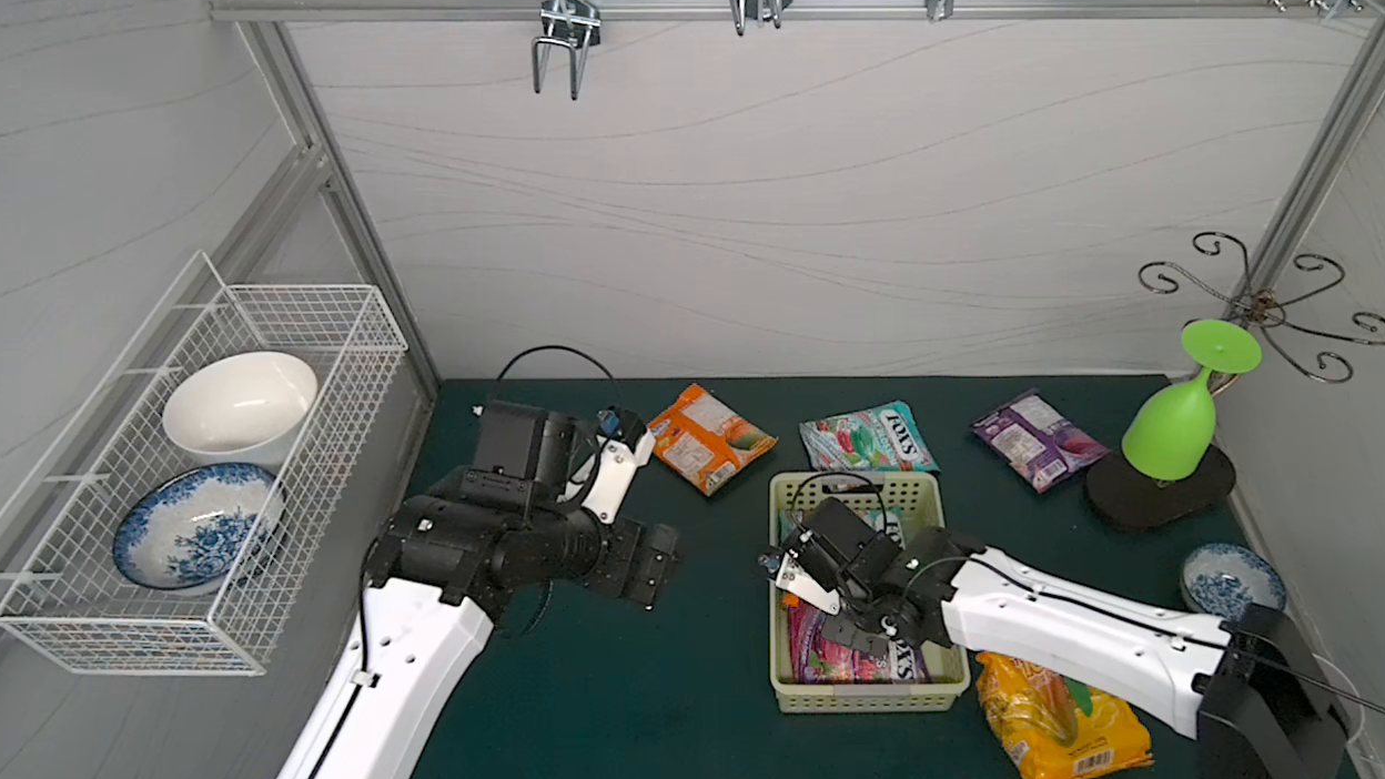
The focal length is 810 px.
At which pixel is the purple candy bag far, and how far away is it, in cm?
(1039, 441), 115.0 cm
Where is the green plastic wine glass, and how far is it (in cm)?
(1168, 434), 87.0 cm
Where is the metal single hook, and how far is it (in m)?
(941, 1), 0.802 m
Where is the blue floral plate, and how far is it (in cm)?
(188, 529), 65.7 cm
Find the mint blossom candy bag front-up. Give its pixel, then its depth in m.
(889, 436), 1.153 m
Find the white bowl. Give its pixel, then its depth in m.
(250, 401), 0.734 m
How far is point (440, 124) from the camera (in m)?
0.96
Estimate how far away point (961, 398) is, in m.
1.21
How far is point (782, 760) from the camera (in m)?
0.90
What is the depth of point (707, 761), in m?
0.87
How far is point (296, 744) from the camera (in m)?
0.43
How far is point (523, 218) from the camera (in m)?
1.03
